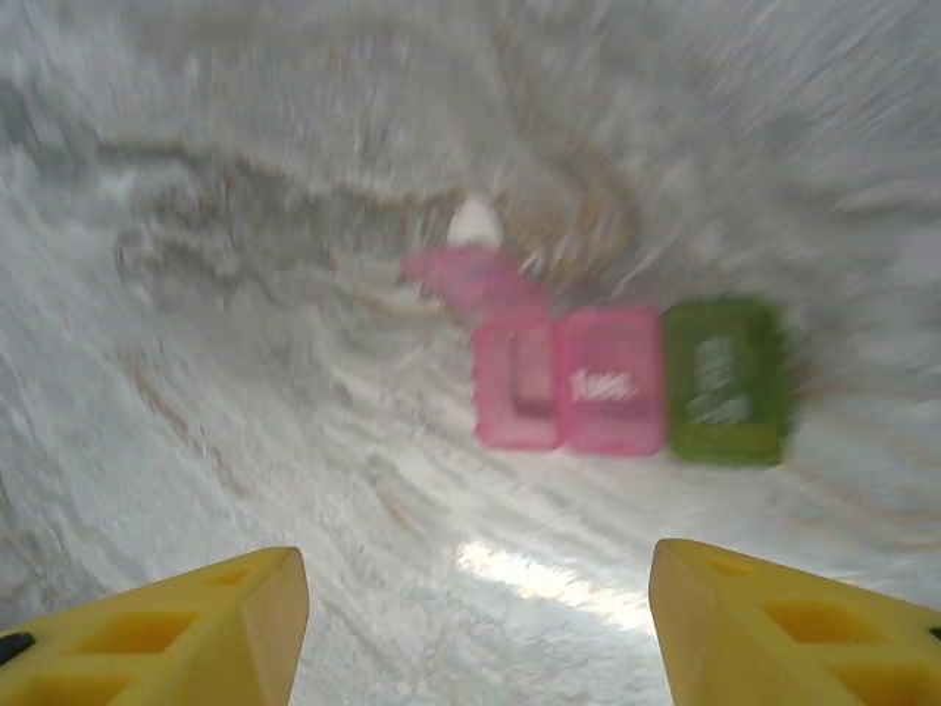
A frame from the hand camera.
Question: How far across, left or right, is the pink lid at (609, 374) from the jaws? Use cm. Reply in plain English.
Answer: To be in line with the pink lid at (609, 374), the fingertips should slide 3.6 centimetres right.

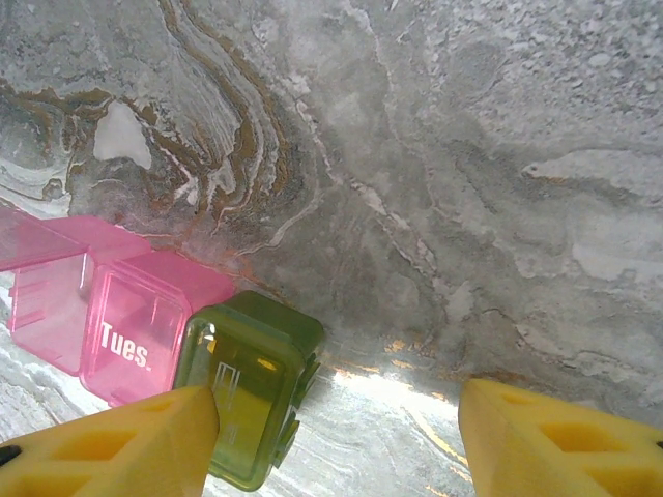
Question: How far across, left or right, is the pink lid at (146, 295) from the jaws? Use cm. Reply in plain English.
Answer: To be in line with the pink lid at (146, 295), the fingertips should slide 4.6 centimetres left.

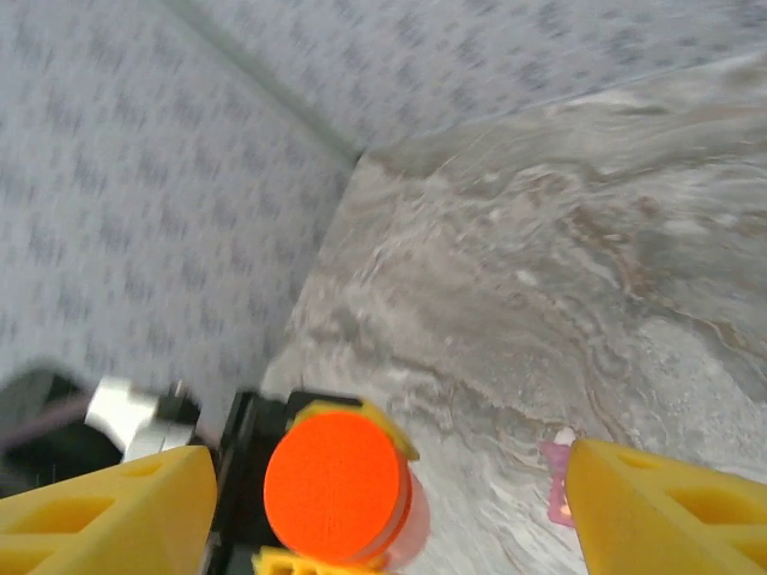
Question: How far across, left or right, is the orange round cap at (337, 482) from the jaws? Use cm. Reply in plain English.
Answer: To be in line with the orange round cap at (337, 482), the fingertips should slide 1.7 centimetres left.

